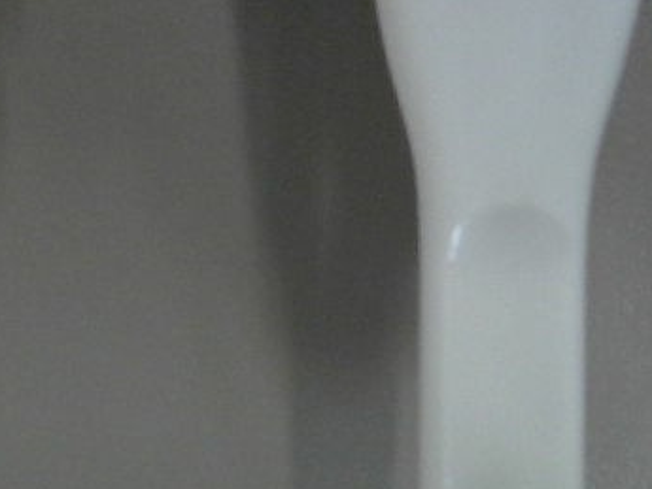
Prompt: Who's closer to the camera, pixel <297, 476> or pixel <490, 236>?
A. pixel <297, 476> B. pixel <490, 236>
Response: B

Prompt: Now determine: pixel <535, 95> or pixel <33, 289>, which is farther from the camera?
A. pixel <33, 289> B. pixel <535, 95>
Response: A

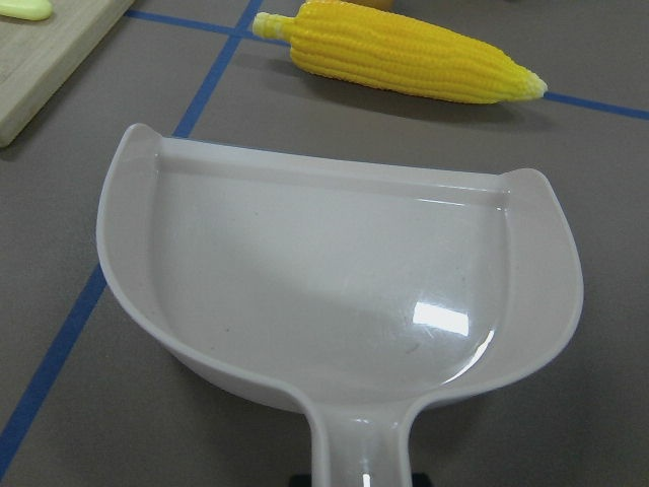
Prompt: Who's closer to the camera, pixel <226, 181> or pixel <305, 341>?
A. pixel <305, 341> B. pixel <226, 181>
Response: A

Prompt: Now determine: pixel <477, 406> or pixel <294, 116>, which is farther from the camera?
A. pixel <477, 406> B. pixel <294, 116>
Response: B

